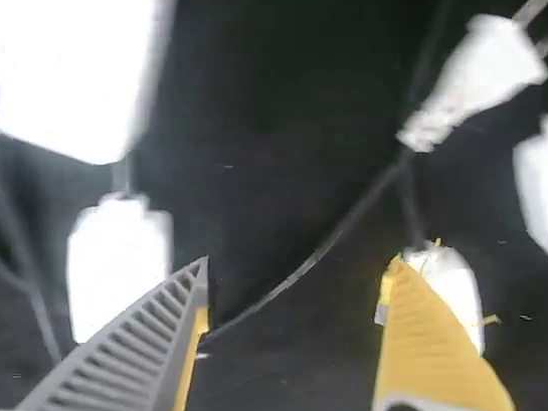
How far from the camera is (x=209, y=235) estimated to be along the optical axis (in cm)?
15.9

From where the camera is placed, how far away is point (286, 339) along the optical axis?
19.6cm

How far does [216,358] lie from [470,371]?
0.445 feet

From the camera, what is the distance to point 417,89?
13.8cm

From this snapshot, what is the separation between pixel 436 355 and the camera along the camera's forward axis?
0.091 meters

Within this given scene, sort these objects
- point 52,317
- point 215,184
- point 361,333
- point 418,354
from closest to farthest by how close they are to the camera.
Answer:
point 418,354 → point 215,184 → point 52,317 → point 361,333

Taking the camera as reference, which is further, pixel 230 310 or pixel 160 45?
pixel 230 310

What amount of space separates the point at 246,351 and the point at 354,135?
0.356ft

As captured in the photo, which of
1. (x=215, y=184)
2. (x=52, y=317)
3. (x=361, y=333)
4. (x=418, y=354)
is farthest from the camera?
(x=361, y=333)

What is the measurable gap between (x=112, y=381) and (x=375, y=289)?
0.124 meters

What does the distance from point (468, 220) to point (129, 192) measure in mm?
119

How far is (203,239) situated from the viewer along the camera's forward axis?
6.28 inches

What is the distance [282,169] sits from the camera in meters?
0.147

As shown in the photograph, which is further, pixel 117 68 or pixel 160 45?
pixel 160 45

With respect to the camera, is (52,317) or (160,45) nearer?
(160,45)

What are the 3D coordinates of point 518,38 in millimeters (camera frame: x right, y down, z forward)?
(67, -46, 129)

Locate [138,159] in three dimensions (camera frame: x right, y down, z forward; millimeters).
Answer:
(-42, -14, 139)

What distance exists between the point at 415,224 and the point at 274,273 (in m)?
0.055

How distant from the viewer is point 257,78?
130 mm

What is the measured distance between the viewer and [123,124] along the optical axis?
10.7cm

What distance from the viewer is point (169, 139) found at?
136 mm

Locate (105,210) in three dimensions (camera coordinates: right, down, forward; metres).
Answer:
(-0.052, 0.002, 0.140)

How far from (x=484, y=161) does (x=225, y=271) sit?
97mm
